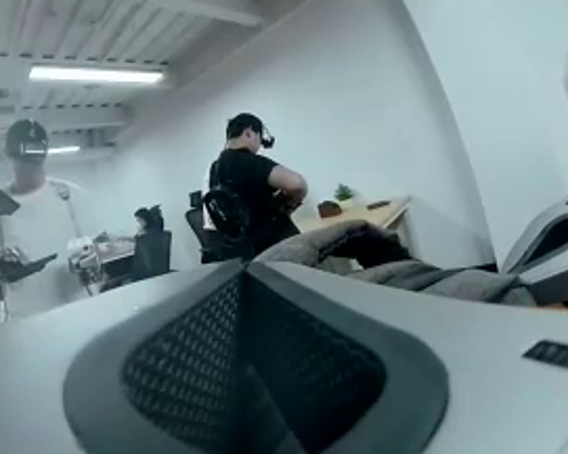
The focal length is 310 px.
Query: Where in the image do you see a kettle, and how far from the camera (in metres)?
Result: Kettle not visible
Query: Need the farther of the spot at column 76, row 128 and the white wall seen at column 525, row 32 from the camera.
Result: spot at column 76, row 128
